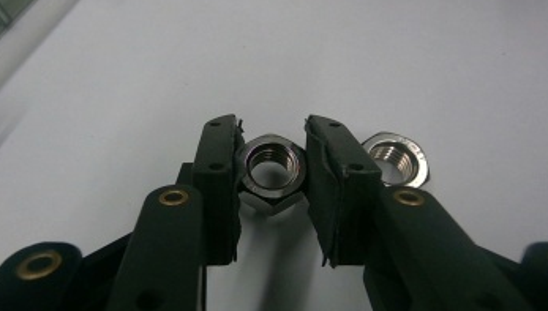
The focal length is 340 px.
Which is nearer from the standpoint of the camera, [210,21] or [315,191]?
[315,191]

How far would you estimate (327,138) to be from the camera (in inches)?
3.41

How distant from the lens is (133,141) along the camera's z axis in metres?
0.12

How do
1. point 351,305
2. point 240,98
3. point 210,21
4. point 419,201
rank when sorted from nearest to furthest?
point 419,201, point 351,305, point 240,98, point 210,21

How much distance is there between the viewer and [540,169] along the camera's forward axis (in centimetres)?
11.8

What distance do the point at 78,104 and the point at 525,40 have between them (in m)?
0.18

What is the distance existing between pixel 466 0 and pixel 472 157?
3.15 inches

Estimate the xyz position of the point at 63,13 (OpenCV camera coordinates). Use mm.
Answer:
(-100, -68, 155)

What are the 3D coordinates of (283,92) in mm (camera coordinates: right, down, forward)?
(3, -24, 133)

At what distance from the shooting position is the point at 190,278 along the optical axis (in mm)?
50

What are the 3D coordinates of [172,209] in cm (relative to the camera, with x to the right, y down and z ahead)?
(-2.0, 1.1, 6.6)

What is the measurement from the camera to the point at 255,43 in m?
0.14

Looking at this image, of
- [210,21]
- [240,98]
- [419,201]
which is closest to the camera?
[419,201]

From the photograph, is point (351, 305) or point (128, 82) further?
point (128, 82)

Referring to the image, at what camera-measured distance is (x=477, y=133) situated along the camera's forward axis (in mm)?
125

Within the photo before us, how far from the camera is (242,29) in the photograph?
5.88 inches

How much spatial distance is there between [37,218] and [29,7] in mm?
111

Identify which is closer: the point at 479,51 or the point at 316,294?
the point at 316,294

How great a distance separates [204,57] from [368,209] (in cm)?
9.8

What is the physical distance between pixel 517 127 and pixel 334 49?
7.1cm

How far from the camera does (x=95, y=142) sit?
0.400ft

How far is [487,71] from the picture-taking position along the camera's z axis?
138mm

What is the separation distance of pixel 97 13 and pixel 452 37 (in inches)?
6.22
